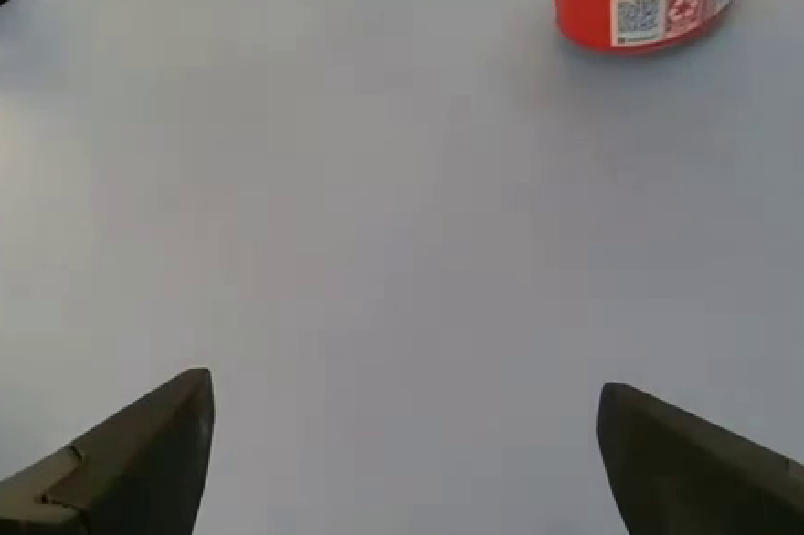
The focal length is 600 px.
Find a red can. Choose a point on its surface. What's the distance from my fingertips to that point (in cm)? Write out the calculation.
Where the fingertips would meet: at (418, 411), depth ≈ 10.9 cm
Red can: at (624, 15), depth ≈ 20.8 cm
Forward = object depth - fingertip depth = 20.8 - 10.9 = 9.9 cm
Right of the fingertips ≈ 8.3 cm
Down from the fingertips ≈ -12.3 cm
Distance = √(forward² + right² + down²) = √(9.9² + 8.3² + (-12.3)²) = 17.8 cm
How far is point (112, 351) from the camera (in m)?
0.247
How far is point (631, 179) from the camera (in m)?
0.194
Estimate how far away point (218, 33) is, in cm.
33.6
